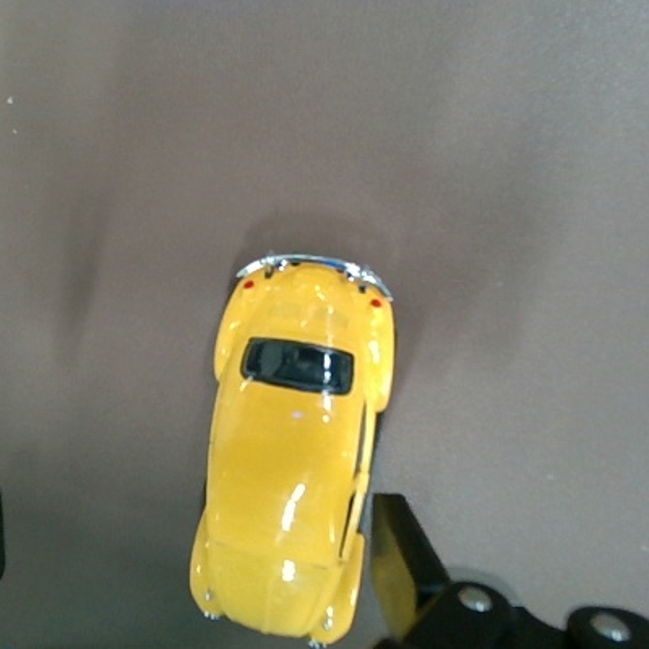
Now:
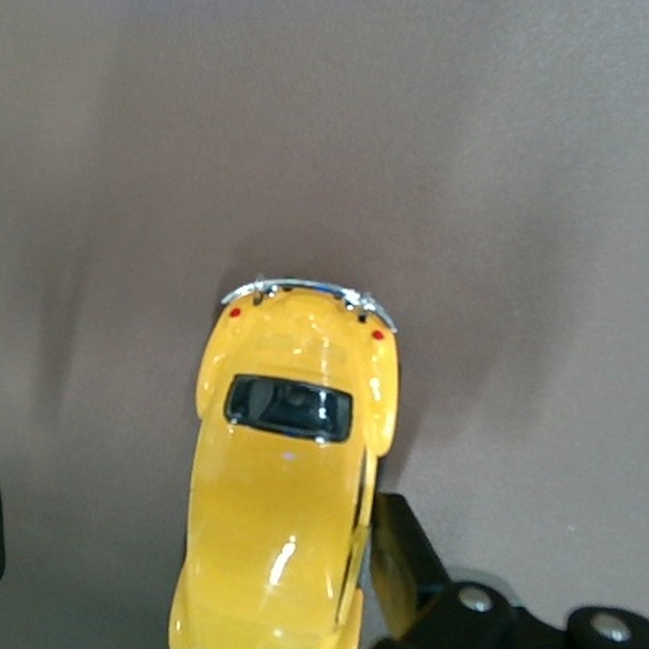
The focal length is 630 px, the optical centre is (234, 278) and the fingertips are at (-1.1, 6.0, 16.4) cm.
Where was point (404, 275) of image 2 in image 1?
[399, 250]
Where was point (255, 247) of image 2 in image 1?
[265, 226]
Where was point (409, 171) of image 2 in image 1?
[403, 157]
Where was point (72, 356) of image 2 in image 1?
[97, 329]
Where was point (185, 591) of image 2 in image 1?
[205, 537]
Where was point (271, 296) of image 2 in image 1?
[281, 269]
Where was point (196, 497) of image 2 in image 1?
[215, 448]
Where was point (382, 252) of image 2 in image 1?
[379, 230]
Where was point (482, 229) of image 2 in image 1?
[469, 209]
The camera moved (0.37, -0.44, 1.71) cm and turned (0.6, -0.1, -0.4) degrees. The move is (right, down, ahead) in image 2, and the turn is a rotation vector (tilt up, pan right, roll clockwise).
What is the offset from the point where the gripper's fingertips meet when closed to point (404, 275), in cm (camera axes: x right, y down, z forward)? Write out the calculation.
Same point in image 1: (399, 250)
Lens distortion: small
Corrected for the turn = (399, 250) rotated by (-0.6, 0.1, 0.4) degrees = (400, 258)
Disparity in y = 258 - 275 = -17 px
Pixels from centre = 258 - 278 = -20 px
Depth = (focal length * move down - pixels from centre * move ahead) / disparity = (630 * (-0.44) - (-20) * 1.71) / (-17) = (-277.2 - (-34.2)) / (-17) = -243 / (-17) = 14.3 cm
Right of the camera = (x - centre x) * depth / focal length = (404 - 234) * 14.3 / 630 = 3.9 cm
Down from the camera = (y - centre y) * depth / focal length = (275 - 278) * 14.3 / 630 = -0.1 cm
From the fingertips = (right, down, depth) - fingertips = (3.9, -0.1, 14.3) - (-1.1, 6.0, 16.4) = (5.0, -6.1, -2.1) cm
Between the fingers? no
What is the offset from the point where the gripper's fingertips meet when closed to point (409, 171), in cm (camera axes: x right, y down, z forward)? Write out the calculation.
Same point in image 1: (403, 157)
Lens distortion: small
Corrected for the turn = (403, 157) rotated by (-0.6, 0.1, 0.4) degrees = (405, 165)
Disparity in y = 165 - 171 = -6 px, too small to triangulate
Depth ≈ 14.5 cm
Right of the camera = (x - centre x) * depth / focal length = (409 - 234) * 14.5 / 630 = 4.0 cm
Down from the camera = (y - centre y) * depth / focal length = (171 - 278) * 14.5 / 630 = -2.5 cm
From the fingertips = (right, down, depth) - fingertips = (4.0, -2.5, 14.5) - (-1.1, 6.0, 16.4) = (5.1, -8.5, -1.9) cm
Between the fingers? no
